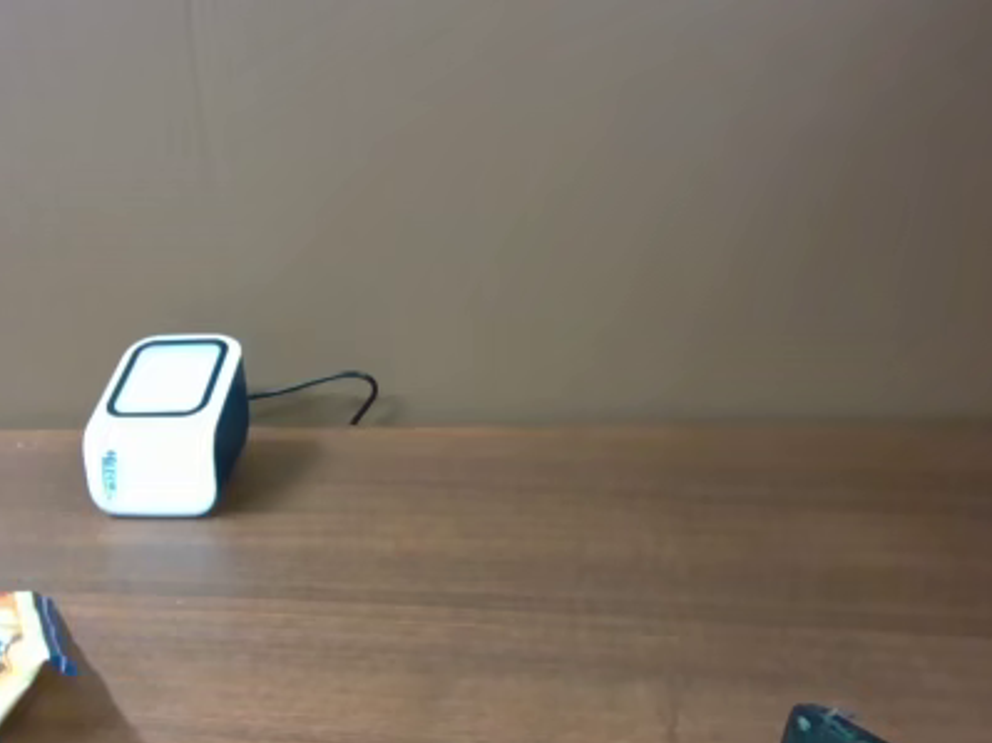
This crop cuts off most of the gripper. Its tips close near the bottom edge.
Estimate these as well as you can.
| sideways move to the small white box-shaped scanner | Left: 14.4cm. |
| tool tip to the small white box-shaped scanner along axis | 39.6cm. |
